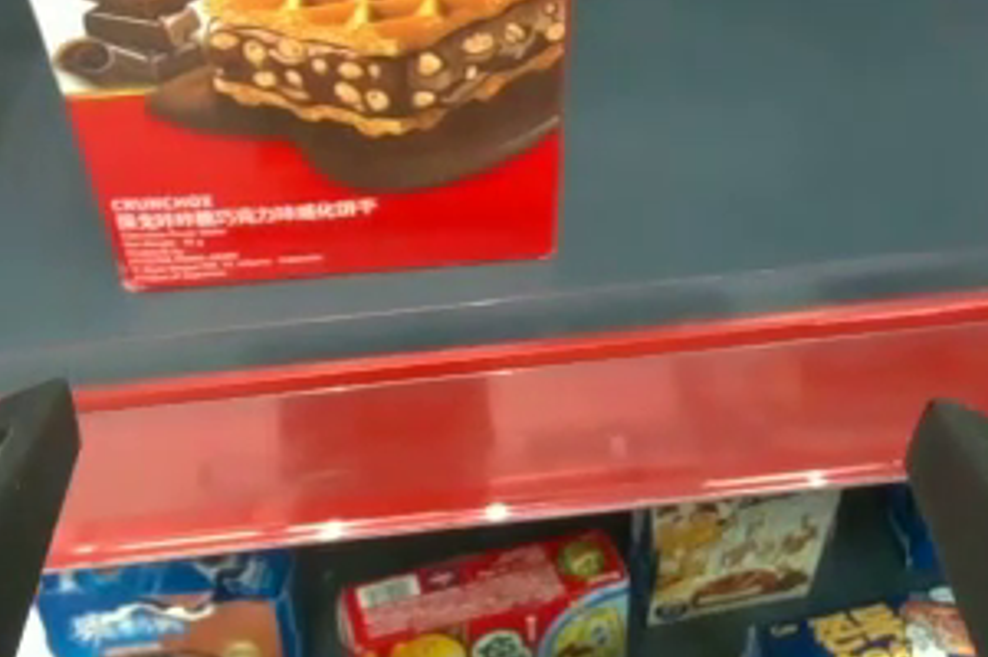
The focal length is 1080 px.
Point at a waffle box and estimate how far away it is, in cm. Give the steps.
Location: (310, 31)
Endpoints: (60, 87), (562, 87)
Size in pixels = 562 - 60 = 502 px
True size ≈ 9.4 cm
Distance = focal length * true size / size in pixels = 1080 * 9.4 / 502 = 20.2 cm
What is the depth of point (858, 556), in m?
0.625
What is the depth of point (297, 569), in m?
0.596
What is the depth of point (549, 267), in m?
0.227
